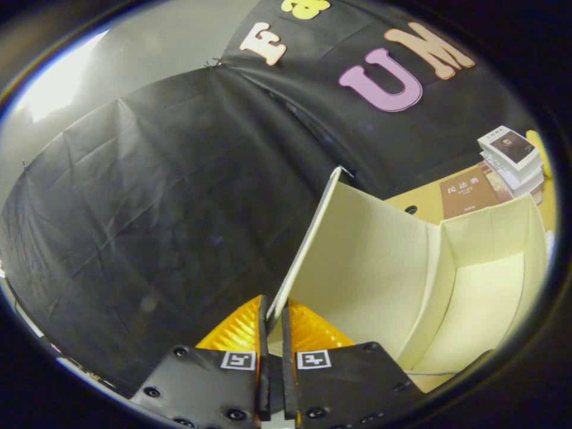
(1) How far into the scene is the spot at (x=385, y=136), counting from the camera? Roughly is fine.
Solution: 29 inches.
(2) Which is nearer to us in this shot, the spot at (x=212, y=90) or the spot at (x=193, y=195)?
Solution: The spot at (x=193, y=195).
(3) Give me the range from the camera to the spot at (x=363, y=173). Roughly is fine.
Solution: 36 inches.
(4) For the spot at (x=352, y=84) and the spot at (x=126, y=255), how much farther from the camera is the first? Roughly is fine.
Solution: 10 inches.
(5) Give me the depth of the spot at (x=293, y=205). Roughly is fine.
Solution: 28 inches.
